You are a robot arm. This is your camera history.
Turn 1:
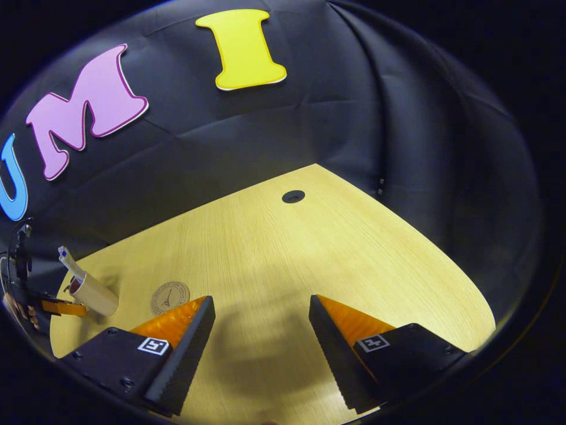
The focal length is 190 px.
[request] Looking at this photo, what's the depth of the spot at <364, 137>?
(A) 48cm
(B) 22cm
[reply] A
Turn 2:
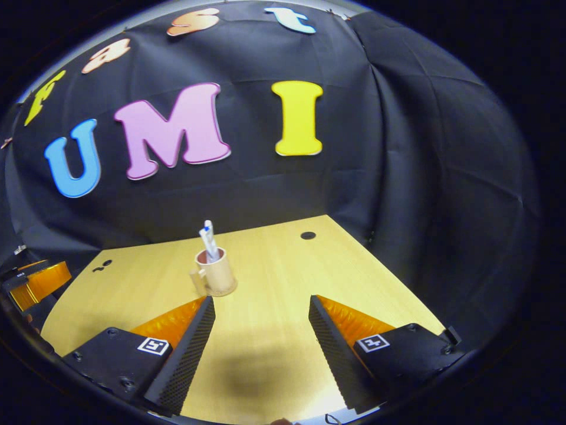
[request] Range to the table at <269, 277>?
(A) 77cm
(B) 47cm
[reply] B
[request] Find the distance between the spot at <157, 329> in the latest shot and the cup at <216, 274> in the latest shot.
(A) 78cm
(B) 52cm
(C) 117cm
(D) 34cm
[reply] D
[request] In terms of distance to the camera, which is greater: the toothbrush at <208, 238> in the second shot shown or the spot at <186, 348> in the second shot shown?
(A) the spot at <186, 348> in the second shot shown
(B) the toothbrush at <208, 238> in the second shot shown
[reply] B
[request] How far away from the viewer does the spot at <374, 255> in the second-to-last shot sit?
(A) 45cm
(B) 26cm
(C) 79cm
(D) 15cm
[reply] B
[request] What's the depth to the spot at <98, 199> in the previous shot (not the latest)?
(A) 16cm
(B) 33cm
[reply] B
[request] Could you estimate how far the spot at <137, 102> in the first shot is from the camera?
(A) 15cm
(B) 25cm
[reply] B
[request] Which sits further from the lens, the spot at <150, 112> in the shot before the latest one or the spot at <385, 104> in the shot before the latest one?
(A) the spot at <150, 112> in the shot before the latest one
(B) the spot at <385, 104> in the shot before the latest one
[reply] B
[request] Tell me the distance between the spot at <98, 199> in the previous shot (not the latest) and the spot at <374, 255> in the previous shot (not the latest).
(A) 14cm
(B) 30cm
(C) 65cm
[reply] C
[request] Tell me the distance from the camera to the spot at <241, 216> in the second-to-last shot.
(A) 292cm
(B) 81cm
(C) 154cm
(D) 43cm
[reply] D
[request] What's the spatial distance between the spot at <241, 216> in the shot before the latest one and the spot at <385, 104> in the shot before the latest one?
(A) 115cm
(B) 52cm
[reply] B
